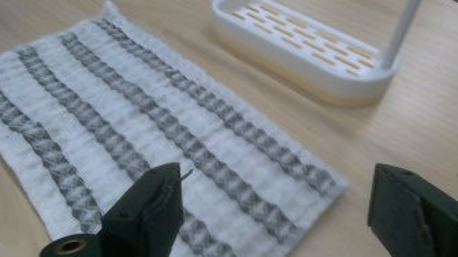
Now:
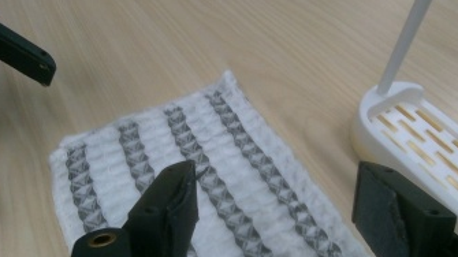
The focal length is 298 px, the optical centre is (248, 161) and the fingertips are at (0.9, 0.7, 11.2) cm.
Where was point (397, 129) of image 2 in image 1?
[245, 18]
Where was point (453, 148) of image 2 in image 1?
[286, 23]
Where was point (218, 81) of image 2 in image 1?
[101, 11]
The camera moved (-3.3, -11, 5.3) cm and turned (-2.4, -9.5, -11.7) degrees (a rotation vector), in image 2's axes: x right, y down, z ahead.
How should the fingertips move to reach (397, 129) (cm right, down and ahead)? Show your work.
Same point in image 1: (245, 18)
Lens distortion: small
With the camera's turn undone = (245, 18) rotated by (2.4, 9.5, 11.7) degrees = (327, 7)
Shift in y = 7 − 129 = -122 px
Pixels from centre = 7 − 161 = -154 px
Depth = (focal length × move down − pixels from centre × move ahead) ÷ shift = (298 × (-11) − (-154) × 5.3) ÷ (-122) = (-3278 − (-816.2)) ÷ (-122) = -2461.8 ÷ (-122) = 20.2 cm
Right of the camera = (x − centre x) × depth ÷ focal length = (397 − 248) × 20.2 ÷ 298 = 10.1 cm
Down from the camera = (y − centre y) × depth ÷ focal length = (129 − 161) × 20.2 ÷ 298 = -2.2 cm
From the fingertips = (right, down, depth) − fingertips = (10.1, -2.2, 20.2) − (0.9, 0.7, 11.2) = (9.2, -2.9, 9.0) cm
Between the fingers? no
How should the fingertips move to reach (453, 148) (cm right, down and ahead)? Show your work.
Same point in image 1: (286, 23)
Lens distortion: small
With the camera's turn undone = (286, 23) rotated by (2.4, 9.5, 11.7) degrees = (370, 18)
Shift in y = 18 − 148 = -130 px
Pixels from centre = 18 − 161 = -143 px
Depth = (focal length × move down − pixels from centre × move ahead) ÷ shift = (298 × (-11) − (-143) × 5.3) ÷ (-130) = (-3278 − (-757.9)) ÷ (-130) = -2520.1 ÷ (-130) = 19.4 cm
Right of the camera ≈ 13.5 cm
Down from the camera ≈ -0.9 cm
From the fingertips = (right, down, depth) − fingertips = (13.5, -0.9, 19.4) − (0.9, 0.7, 11.2) = (12.6, -1.6, 8.2) cm
Between the fingers? no
